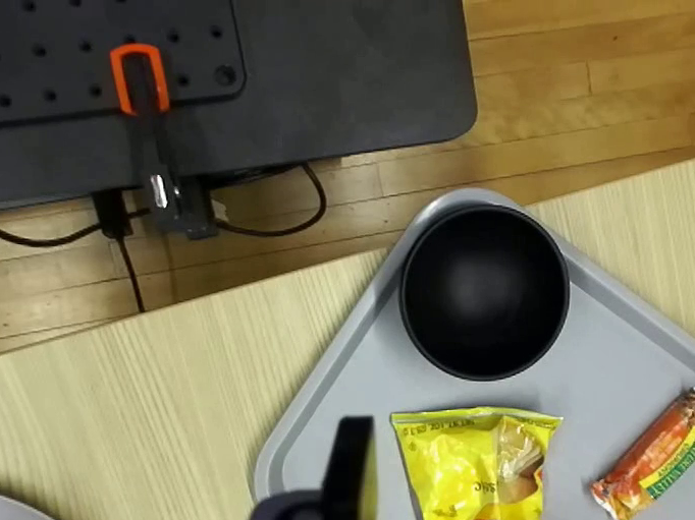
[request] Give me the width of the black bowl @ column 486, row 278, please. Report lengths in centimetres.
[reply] 12
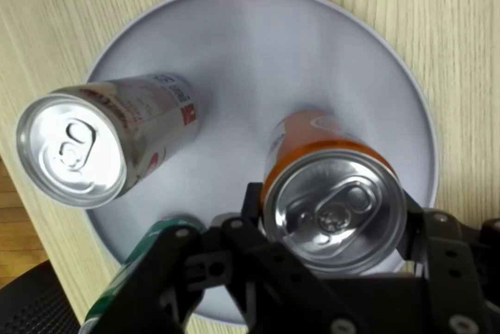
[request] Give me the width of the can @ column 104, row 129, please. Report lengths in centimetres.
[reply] 5
